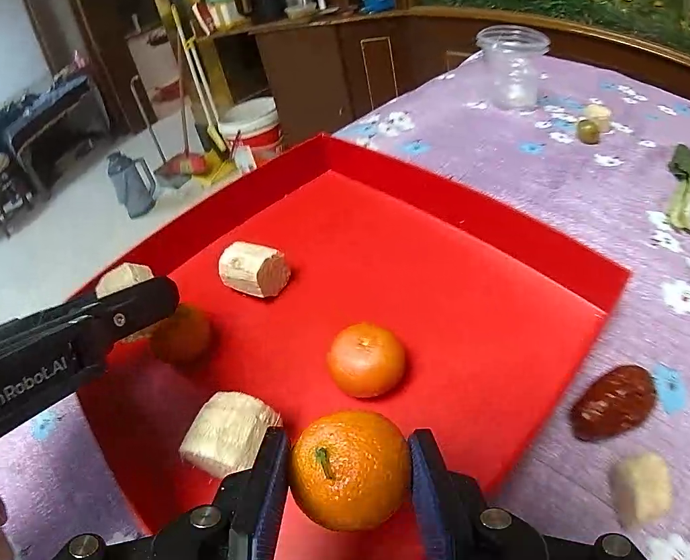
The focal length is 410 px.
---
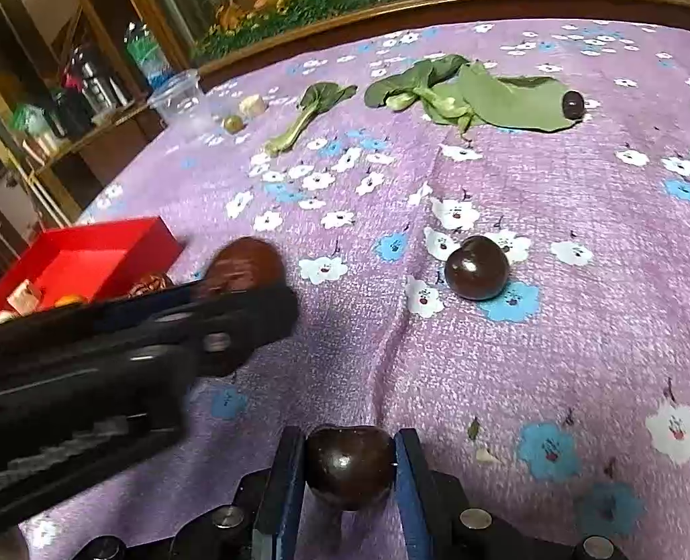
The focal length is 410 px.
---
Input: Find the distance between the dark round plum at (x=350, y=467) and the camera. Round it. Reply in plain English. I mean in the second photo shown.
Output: Around 4 inches.
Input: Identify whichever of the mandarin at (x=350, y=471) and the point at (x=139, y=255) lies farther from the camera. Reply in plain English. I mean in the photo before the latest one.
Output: The more distant is the point at (x=139, y=255).
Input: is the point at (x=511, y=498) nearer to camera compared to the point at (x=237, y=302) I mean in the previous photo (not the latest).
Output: Yes
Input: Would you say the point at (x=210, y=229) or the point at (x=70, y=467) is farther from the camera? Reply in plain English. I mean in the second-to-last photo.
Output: The point at (x=210, y=229) sits farther back.
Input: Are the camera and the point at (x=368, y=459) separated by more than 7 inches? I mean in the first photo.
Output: No
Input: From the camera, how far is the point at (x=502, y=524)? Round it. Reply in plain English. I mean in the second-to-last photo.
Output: I'd estimate 3 inches.
